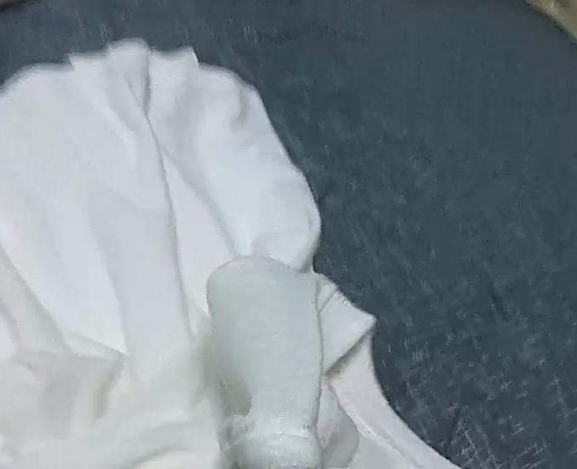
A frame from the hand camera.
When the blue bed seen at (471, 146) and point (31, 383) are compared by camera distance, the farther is the blue bed seen at (471, 146).
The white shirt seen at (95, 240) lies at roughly 218 millimeters from the camera.
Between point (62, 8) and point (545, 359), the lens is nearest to point (545, 359).
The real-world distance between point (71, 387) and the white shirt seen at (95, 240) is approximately 72 millimeters.
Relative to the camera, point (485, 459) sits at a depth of 238 millimeters.
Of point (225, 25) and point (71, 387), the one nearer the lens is point (71, 387).
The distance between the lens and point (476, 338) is 292 millimeters.
